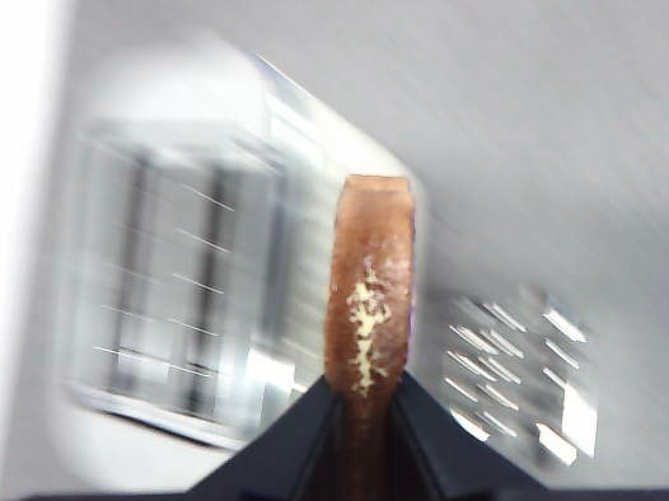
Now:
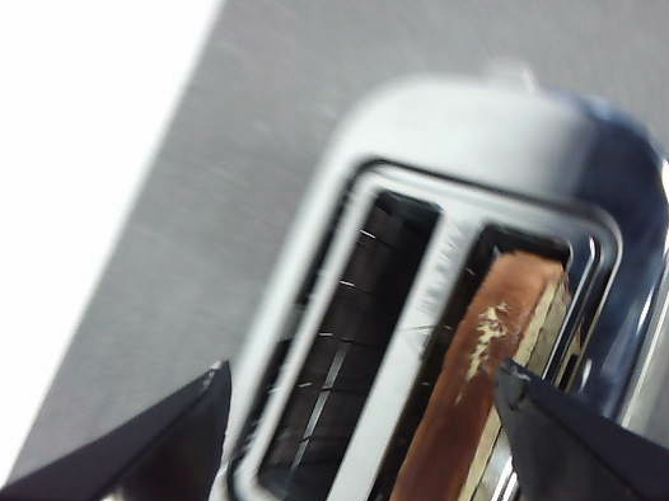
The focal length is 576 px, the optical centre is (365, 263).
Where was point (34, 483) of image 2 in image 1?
on the gripper
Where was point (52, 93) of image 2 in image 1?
out of view
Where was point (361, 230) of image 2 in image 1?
[113, 177]
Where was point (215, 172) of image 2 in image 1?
[57, 175]
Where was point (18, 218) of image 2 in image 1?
out of view
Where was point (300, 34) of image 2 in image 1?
[99, 37]
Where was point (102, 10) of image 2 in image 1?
out of view
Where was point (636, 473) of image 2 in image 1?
on the gripper
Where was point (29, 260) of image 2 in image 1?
out of view
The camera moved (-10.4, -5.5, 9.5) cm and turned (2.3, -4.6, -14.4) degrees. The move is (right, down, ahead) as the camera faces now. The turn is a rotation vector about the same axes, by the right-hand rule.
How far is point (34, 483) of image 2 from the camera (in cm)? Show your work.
In image 1: it moves with the camera, so can't triangulate
Depth ≈ 8.1 cm
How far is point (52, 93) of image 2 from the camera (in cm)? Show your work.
In image 1: out of view, so can't triangulate
Depth ≈ 51.4 cm
